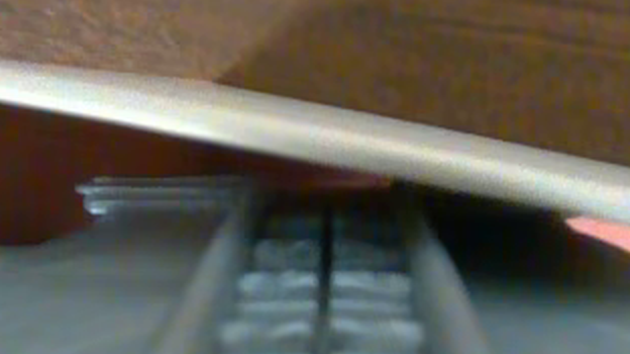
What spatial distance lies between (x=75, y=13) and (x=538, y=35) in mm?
92

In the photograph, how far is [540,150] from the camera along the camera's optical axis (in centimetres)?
12.5

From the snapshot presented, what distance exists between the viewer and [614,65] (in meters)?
0.122

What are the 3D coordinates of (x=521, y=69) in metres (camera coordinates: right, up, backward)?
(0.039, 0.020, -0.125)

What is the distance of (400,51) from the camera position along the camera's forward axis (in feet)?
0.418

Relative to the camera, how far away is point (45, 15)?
138 millimetres

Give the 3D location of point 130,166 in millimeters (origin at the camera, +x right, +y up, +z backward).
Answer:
(-40, 2, -141)

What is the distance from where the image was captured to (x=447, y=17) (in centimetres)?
12.6

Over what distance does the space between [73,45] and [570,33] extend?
0.099 meters

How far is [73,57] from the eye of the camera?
13.8cm

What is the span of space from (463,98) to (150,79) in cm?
6.2

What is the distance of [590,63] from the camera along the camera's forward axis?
12.3 cm

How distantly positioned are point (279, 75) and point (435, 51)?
0.100 ft

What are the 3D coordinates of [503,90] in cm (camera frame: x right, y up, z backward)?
(3.6, 1.6, -12.5)

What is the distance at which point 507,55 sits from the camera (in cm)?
12.5

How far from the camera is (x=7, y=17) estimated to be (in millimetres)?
139
